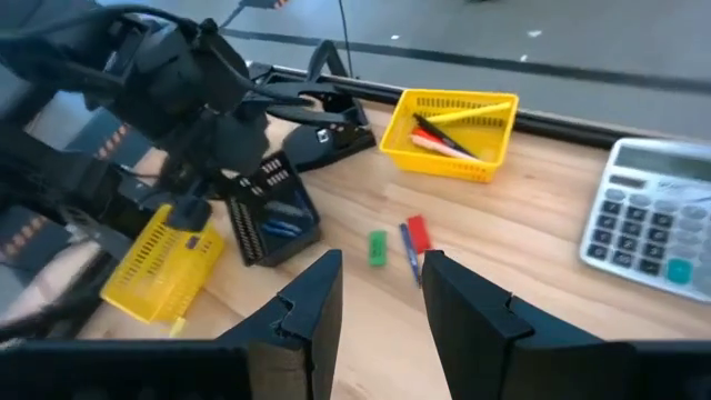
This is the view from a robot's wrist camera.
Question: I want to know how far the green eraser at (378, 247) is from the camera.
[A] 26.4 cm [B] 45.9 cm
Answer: B

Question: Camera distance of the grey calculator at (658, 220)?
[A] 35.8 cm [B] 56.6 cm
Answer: A

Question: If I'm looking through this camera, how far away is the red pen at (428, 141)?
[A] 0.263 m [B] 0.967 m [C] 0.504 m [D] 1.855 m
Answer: C

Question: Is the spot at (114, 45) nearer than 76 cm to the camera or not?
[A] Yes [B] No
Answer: A

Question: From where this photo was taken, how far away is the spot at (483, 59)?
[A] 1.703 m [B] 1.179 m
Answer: A

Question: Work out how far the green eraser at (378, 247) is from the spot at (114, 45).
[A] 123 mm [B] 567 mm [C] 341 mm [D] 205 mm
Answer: C

